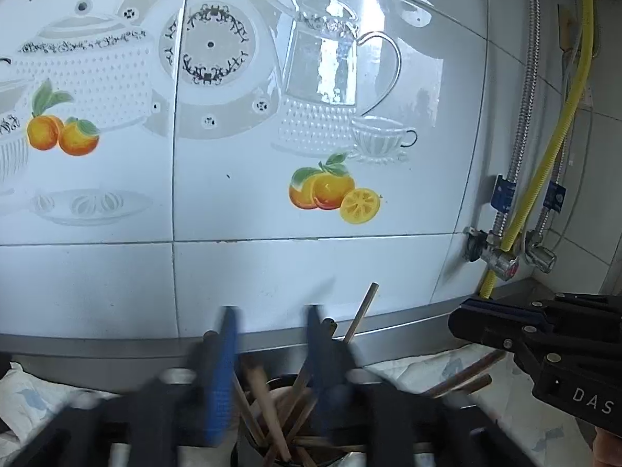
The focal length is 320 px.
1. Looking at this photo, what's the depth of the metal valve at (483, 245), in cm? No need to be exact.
approximately 37 cm
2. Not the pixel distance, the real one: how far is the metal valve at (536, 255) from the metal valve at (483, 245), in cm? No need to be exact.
approximately 13 cm
